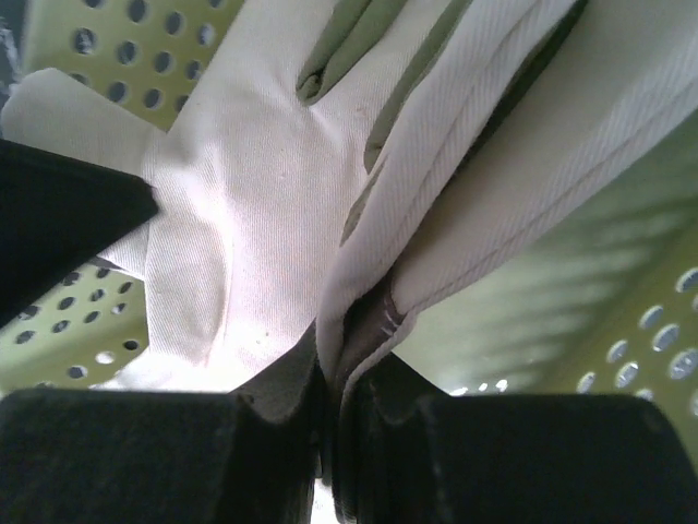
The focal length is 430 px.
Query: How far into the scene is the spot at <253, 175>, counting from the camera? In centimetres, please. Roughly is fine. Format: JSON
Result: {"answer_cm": 14}
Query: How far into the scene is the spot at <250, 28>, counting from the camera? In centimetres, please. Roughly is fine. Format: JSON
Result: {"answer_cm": 14}
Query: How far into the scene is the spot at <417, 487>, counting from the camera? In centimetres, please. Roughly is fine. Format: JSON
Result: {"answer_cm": 3}
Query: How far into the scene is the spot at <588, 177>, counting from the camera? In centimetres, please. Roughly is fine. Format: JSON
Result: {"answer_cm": 8}
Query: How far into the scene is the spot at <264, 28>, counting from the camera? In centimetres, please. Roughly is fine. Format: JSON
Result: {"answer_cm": 14}
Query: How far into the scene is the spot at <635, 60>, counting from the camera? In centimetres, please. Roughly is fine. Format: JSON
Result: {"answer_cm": 7}
